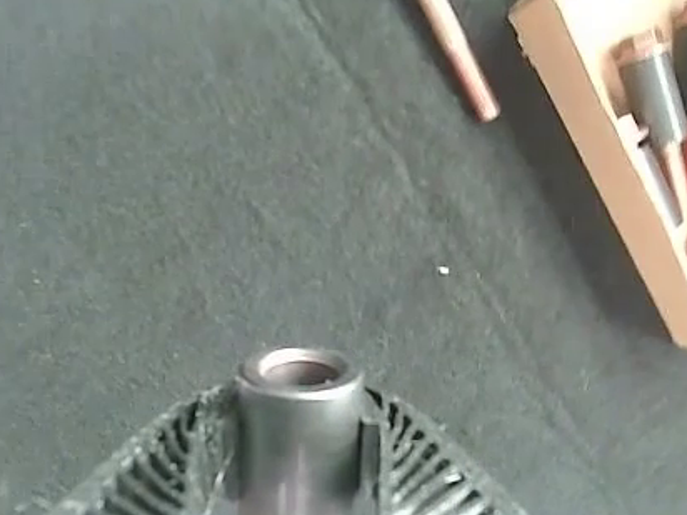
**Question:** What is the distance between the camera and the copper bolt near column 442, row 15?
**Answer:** 289 millimeters

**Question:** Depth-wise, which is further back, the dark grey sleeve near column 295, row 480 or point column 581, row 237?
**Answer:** point column 581, row 237

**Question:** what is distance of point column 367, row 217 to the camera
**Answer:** 297 millimeters

